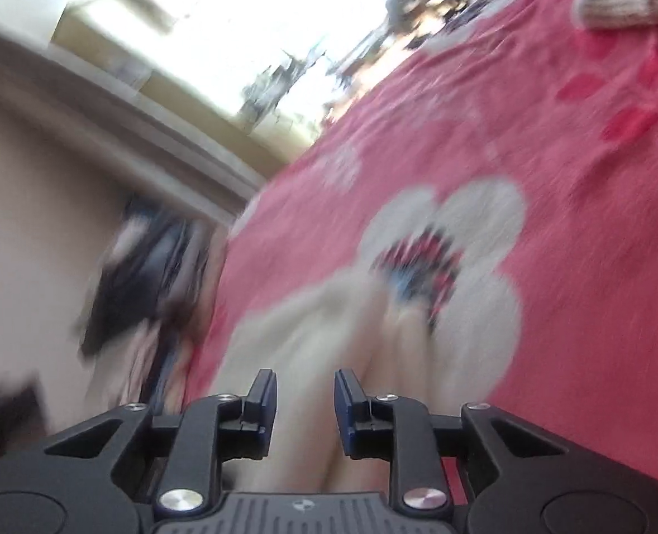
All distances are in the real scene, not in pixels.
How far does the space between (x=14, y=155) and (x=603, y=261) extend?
6.555 feet

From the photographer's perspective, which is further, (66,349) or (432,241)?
(66,349)

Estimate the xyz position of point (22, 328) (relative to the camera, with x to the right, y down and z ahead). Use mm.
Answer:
(-1063, 207, 1157)

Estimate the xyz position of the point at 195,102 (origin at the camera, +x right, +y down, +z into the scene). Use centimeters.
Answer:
(-64.1, -80.7, 185.3)

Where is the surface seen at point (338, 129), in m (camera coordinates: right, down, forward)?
(0.017, -0.229, 0.671)

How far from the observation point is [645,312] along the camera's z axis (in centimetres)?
15.5

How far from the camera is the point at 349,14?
2.729 m

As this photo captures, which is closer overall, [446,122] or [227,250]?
[446,122]

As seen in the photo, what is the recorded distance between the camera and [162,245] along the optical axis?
2.262 feet

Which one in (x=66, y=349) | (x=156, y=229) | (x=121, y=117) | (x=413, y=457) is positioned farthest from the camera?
(x=121, y=117)

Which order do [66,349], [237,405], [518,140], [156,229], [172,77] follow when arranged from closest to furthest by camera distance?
[237,405]
[518,140]
[156,229]
[66,349]
[172,77]

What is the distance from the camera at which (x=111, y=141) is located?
1524mm

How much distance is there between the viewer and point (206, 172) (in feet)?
5.525

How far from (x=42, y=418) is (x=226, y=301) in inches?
16.05

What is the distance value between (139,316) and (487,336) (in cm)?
54.3

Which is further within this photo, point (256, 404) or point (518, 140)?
point (518, 140)

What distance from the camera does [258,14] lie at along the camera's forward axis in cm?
273.3

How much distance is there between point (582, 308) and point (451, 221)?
0.494 ft

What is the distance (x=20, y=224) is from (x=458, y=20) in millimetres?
1622

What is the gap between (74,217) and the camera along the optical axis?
151.7cm

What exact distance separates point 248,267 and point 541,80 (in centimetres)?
49.0

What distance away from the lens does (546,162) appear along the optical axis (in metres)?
0.269

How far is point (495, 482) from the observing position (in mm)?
57
